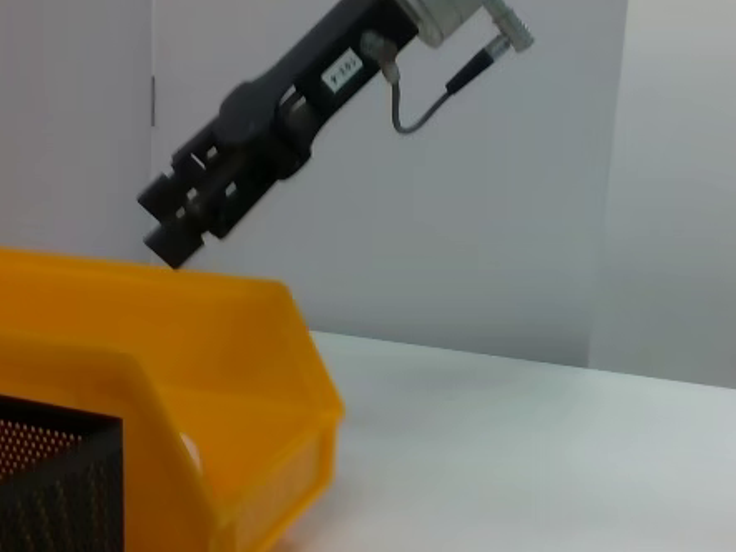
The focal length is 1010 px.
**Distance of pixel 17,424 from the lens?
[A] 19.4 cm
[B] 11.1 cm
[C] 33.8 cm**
[C] 33.8 cm

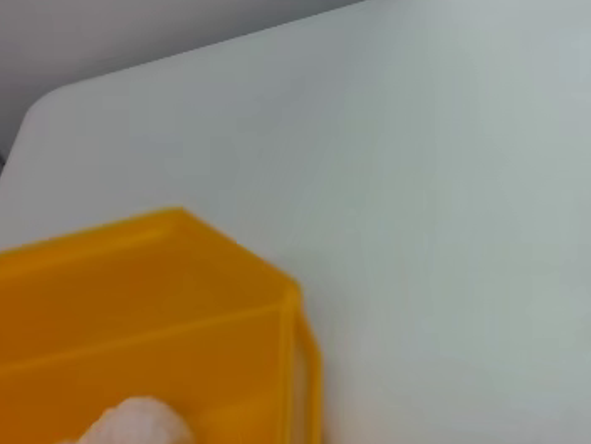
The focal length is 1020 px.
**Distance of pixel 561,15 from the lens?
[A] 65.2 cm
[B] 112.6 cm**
[A] 65.2 cm

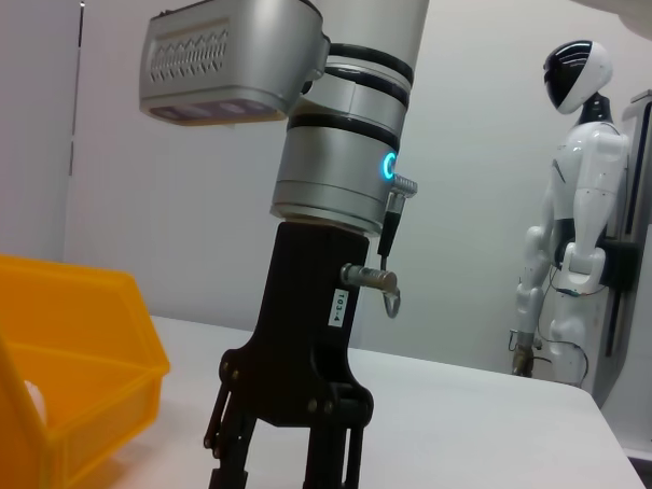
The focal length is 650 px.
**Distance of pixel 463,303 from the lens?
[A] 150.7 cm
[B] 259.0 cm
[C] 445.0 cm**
[B] 259.0 cm

